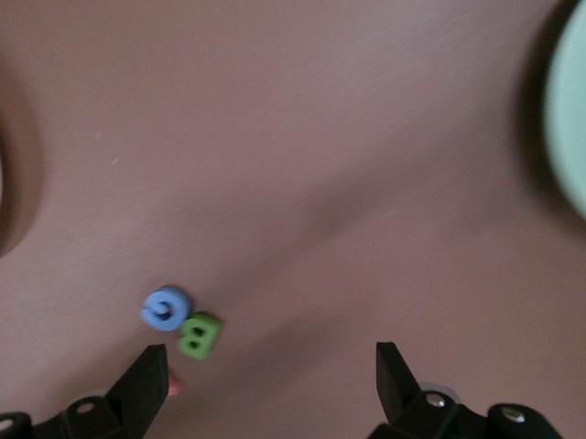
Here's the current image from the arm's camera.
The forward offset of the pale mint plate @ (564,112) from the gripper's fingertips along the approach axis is 0.069 metres.
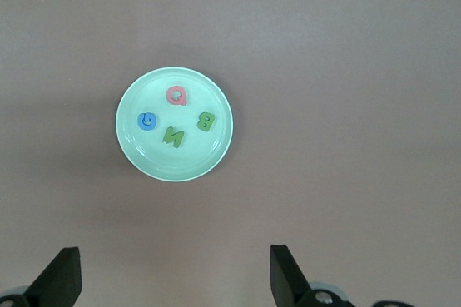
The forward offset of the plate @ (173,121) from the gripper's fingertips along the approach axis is 0.411 metres.
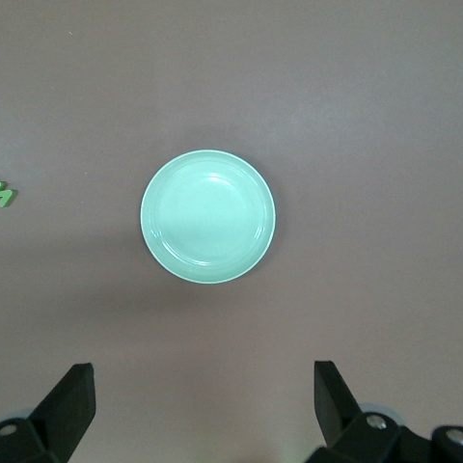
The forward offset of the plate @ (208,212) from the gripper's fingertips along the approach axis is 0.415 metres.
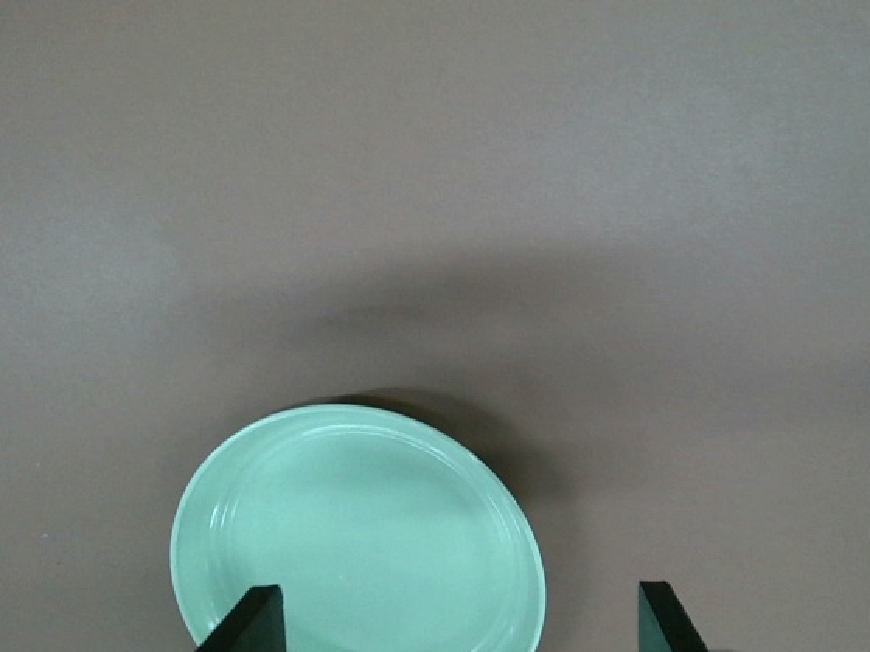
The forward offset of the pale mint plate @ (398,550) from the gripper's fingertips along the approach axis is 0.158 metres.
